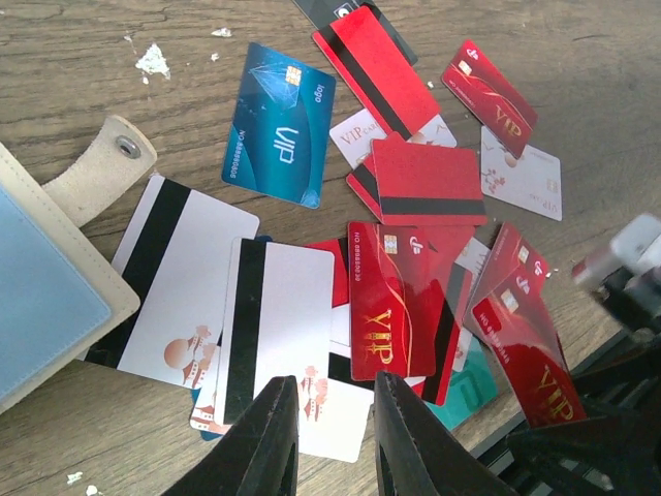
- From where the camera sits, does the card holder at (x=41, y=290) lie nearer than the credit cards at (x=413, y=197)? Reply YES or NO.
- YES
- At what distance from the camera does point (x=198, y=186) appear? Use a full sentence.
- The camera is separated from point (x=198, y=186) by 0.20 metres.
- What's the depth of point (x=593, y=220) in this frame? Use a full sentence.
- Point (x=593, y=220) lies at roughly 0.33 metres from the camera.
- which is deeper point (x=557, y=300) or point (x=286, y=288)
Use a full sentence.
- Between point (x=557, y=300) and point (x=286, y=288), the more distant from the lens is point (x=557, y=300).
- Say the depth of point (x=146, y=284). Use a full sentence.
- The camera is separated from point (x=146, y=284) by 0.18 metres.
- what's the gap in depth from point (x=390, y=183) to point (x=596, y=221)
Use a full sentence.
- The range offset of point (x=596, y=221) beyond point (x=390, y=183) is 0.09 metres.
